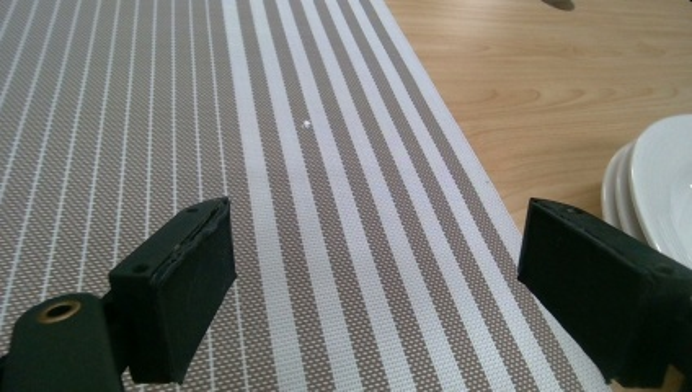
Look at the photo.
From where the picture was taken, the placemat at <310, 164> is about 20.8 cm away.
Measured from the camera, the surface at <650, 206> is 16.6 cm away.
From where the picture was taken, the surface at <353, 257> is about 17.9 cm away.
The placemat at <310, 164> lies at a distance from the surface at <650, 206> of about 17.1 cm.
Of the surface at <416, 146> and the surface at <222, 182>, the one with the larger depth is the surface at <416, 146>.
From the viewpoint of this photo, the surface at <572, 30> is 37.9 cm away.
Seen from the camera, the surface at <203, 142> lies further off than the surface at <529, 332> by about 3.0 cm.
